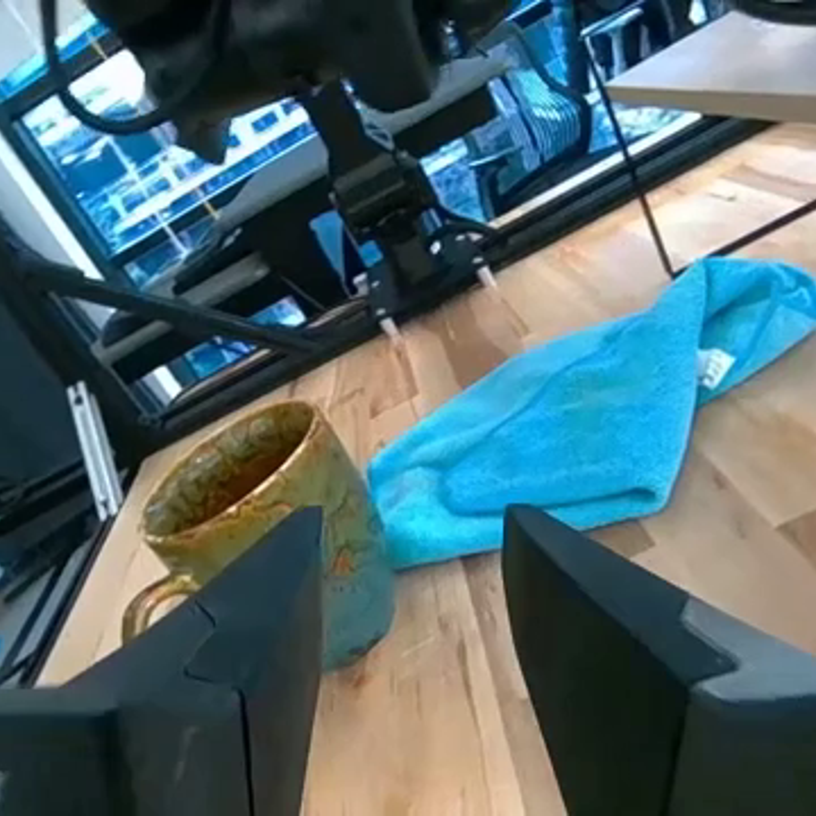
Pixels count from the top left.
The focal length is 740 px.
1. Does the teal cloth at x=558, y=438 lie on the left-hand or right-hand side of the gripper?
The teal cloth at x=558, y=438 lies to the gripper's right.
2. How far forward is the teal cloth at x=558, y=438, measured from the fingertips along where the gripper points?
Depth-wise, along the approach, the teal cloth at x=558, y=438 lies in front of the fingers by 27.7 cm.
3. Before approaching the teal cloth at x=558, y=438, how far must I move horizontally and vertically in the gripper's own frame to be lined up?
To line the gripper up with the teal cloth at x=558, y=438 in its own frame, it should move 10.2 cm right and 10.2 cm down.
